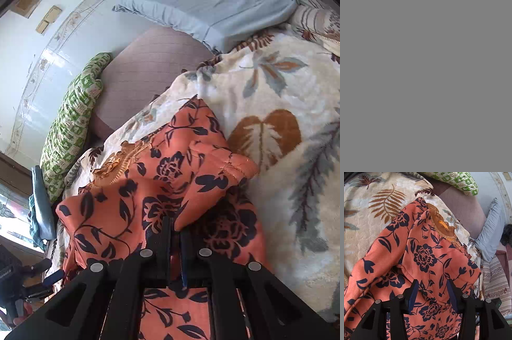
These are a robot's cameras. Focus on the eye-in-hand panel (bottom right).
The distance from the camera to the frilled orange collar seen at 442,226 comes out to 31 centimeters.
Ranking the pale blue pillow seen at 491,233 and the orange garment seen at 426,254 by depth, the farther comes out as the pale blue pillow.
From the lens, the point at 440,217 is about 35 centimeters away.
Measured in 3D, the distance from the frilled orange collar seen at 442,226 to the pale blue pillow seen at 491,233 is 54 centimeters.
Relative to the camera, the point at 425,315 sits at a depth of 17 centimeters.
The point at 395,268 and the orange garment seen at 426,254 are 10 centimeters apart.
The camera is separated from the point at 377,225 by 16 centimeters.
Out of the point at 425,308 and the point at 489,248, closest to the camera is the point at 425,308.
